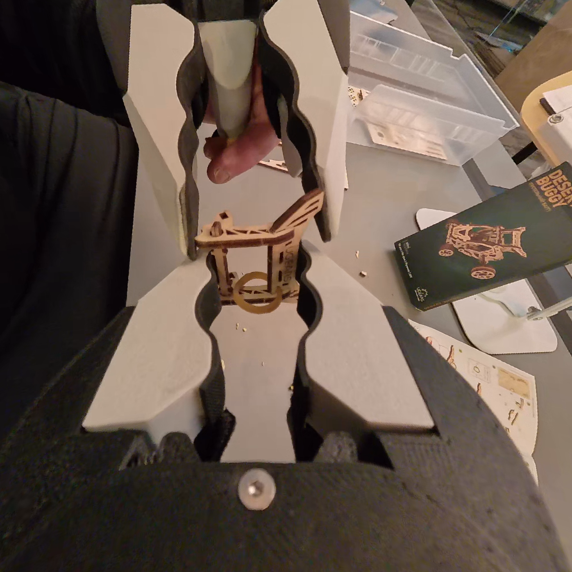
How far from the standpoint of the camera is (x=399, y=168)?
540mm

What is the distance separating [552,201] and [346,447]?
14.95 inches

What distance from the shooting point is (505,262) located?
1.112 ft

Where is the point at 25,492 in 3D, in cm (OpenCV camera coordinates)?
(-4.3, 3.4, 5.0)

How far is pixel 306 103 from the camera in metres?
0.12

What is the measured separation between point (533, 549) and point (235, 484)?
0.04m

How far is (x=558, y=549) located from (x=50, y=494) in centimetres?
7.9

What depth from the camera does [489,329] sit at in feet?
1.42

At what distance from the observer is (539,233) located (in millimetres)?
326

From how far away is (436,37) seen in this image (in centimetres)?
316.9

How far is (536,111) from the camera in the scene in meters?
0.39

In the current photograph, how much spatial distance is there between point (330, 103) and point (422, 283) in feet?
1.03

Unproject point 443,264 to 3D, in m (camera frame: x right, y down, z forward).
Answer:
(0.178, -0.027, 0.378)

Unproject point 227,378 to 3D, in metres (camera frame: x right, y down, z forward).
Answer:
(-0.052, 0.080, 0.278)

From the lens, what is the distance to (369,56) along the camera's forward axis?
0.59 metres

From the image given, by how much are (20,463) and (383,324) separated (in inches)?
3.33

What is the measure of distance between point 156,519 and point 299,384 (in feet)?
0.14

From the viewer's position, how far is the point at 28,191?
25.2 cm
